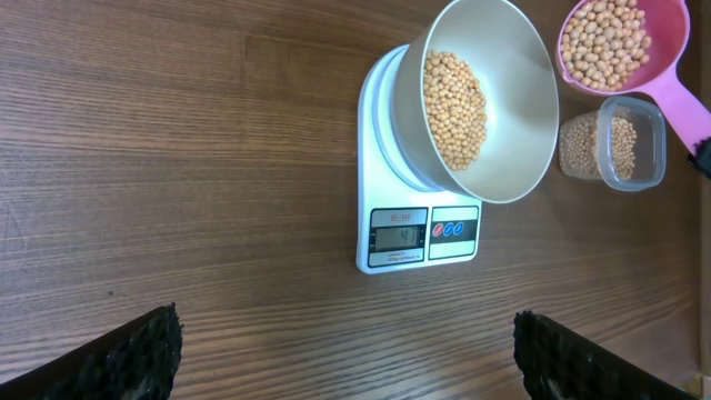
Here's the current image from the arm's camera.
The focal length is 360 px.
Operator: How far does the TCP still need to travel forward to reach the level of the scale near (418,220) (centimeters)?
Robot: 23.6 cm
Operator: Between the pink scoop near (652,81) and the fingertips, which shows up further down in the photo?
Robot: the fingertips
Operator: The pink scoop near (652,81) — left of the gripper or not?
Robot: nope
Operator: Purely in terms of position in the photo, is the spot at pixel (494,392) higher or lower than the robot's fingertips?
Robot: lower
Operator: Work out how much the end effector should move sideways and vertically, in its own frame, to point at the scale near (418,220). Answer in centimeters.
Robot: 6.0 cm to the right, then 9.9 cm down
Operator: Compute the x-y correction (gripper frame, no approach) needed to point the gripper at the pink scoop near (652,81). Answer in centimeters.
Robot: 19.3 cm to the right, then 4.0 cm up
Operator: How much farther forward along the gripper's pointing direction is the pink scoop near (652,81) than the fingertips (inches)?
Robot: 6.8 in
